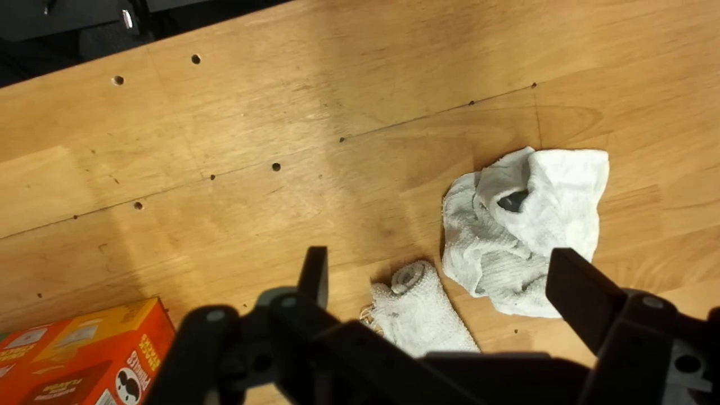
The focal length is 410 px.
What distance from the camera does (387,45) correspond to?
1.351 feet

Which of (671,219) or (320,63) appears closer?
(320,63)

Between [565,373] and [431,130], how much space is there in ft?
1.22

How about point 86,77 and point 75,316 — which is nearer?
point 86,77

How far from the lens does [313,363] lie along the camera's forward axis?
0.312 feet

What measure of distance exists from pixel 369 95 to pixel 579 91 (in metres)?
0.22

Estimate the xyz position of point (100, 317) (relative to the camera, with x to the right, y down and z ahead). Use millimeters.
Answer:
(-299, 129, 474)

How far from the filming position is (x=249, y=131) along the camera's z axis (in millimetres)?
433

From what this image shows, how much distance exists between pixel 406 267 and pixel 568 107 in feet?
0.82

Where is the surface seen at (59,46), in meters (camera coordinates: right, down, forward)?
(-0.330, -0.174, 0.452)

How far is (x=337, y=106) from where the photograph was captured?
1.407 ft

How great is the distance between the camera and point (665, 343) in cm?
9.0

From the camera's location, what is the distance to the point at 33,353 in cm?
43.7

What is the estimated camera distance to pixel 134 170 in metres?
0.44

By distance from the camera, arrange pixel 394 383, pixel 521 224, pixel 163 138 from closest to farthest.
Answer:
pixel 394 383
pixel 521 224
pixel 163 138

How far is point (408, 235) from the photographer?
484 mm

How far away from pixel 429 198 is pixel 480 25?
18.6 cm

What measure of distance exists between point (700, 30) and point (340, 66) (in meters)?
0.37

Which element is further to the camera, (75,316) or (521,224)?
(75,316)

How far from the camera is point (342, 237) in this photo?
48.0 centimetres

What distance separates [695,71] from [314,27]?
1.317 ft

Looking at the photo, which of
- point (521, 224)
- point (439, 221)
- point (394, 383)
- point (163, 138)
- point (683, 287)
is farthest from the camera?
point (683, 287)

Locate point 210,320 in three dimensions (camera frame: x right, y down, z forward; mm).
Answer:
(-38, 29, 103)
